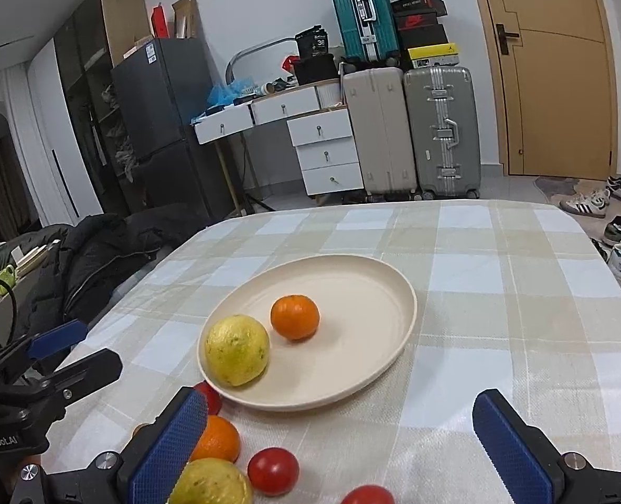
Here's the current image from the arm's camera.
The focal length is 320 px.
Q1. is the spot at [597, 174] behind the spot at [177, 256] depth-wise
Write 1 for yes and 0 for no.
A1. 1

Q2. I'd like to know the distance between the spot at [522, 138] and the spot at [597, 174]. A rough figure will do.
A2. 878 mm

Q3. Depth of the spot at [440, 386] from the viewer? A rough figure will do.
A3. 210 mm

Q4. What's the camera depth reading for the spot at [546, 183]? A rough figure will do.
A4. 2085 mm

